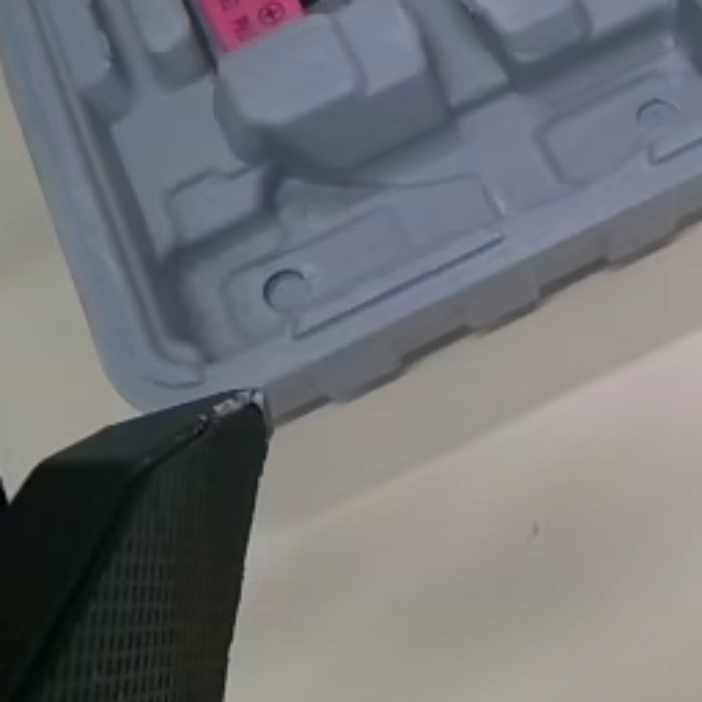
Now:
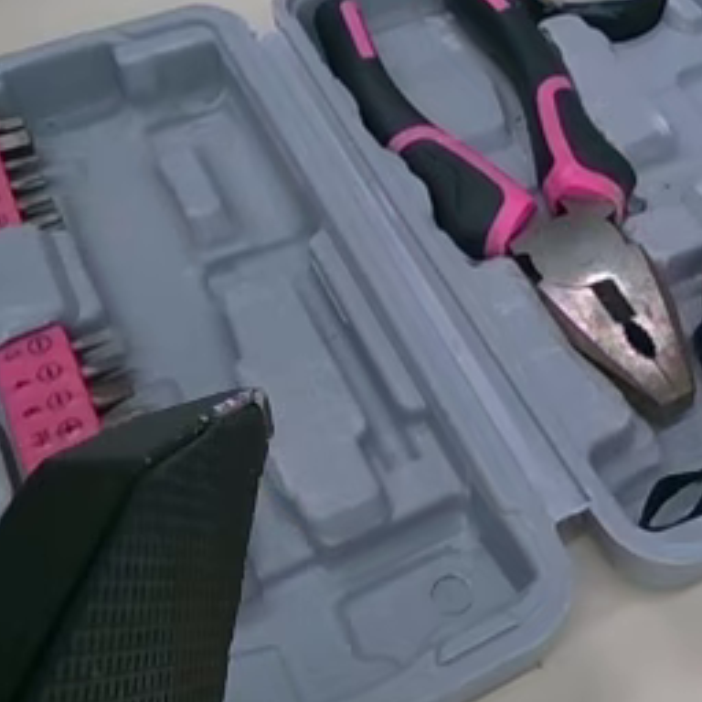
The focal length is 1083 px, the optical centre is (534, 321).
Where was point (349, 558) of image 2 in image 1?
[546, 81]
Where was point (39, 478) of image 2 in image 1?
on the gripper
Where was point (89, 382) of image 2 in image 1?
out of view
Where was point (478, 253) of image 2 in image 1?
out of view
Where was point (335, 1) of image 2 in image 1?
out of view
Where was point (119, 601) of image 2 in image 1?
on the gripper
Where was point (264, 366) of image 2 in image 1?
out of view
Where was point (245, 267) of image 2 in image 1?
out of view
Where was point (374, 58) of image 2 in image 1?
out of view
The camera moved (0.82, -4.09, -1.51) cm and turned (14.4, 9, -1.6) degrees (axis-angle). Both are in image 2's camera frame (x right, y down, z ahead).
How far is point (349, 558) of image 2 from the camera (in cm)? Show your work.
Same point in image 1: (546, 81)
Lens distortion: small
Corrected for the turn = (546, 81) rotated by (-14.4, -9, 1.6) degrees = (378, 355)
Shift in y = 355 - 558 = -203 px
Pixels from centre = 355 - 321 = 34 px
Depth = (focal length * move down - pixels from centre * move ahead) / shift = (1083 * (-4.09) - 34 * (-1.51)) / (-203) = (-4429.47 - (-51.34)) / (-203) = -4378.13 / (-203) = 21.6 cm
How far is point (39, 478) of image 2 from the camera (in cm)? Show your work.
Same point in image 1: it moves with the camera, so can't triangulate
Depth by eye ≈ 7.5 cm
